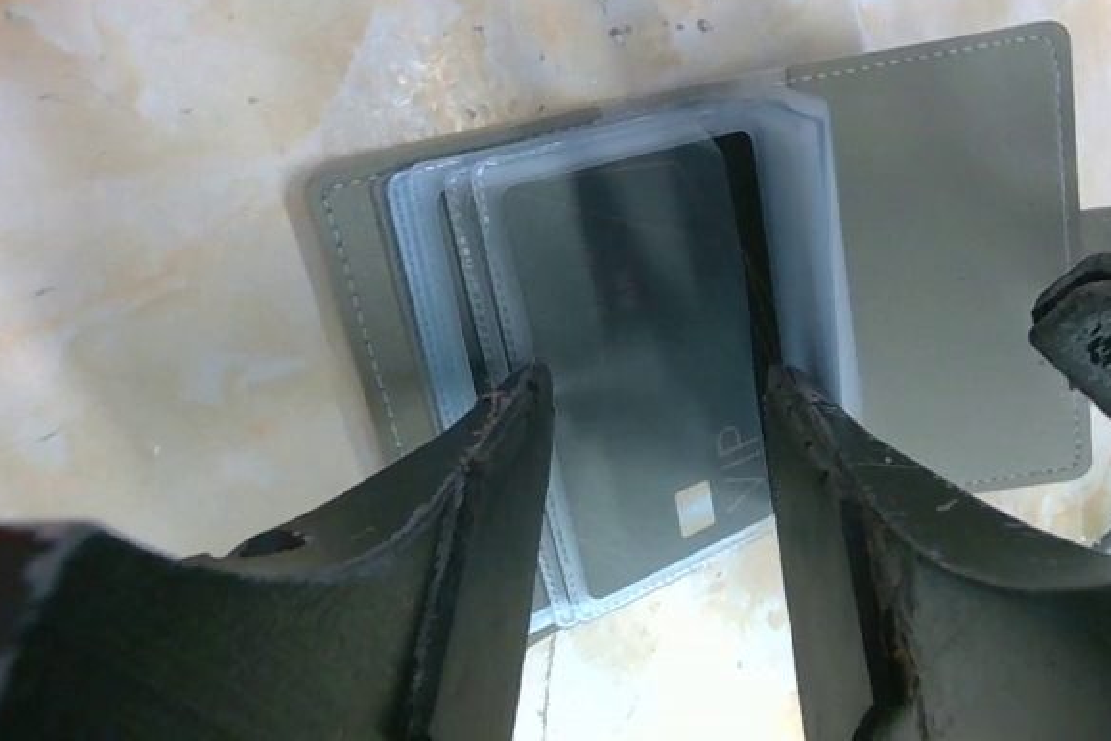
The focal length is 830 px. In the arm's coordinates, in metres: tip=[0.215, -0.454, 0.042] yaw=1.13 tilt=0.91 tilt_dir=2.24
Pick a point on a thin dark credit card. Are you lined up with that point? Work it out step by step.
Thin dark credit card: at (622, 231)
Spot straight below the gripper: (617, 373)
Error right in the image ≈ -0.001 m
Error up in the image ≈ 0.028 m
Image right, in the arm's axes = (cos(yaw), sin(yaw)) = (cos(1.13), sin(1.13)) = (0.427, 0.904)
Image up, in the arm's axes = (-sin(yaw), cos(yaw)) = (-0.904, 0.427)
Move = error right × image right + error up × image up = -0.001 × (0.427, 0.904) + 0.028 × (-0.904, 0.427) = (-0.026, 0.011) m
Target = tip + move = (0.215, -0.454) + (-0.026, 0.011) = (0.189, -0.443) m
Distance to move = √((-0.026)² + 0.011²) = 0.028 m
Lined up (within 0.02 m)? 0.028 ≥ 0.02, so no
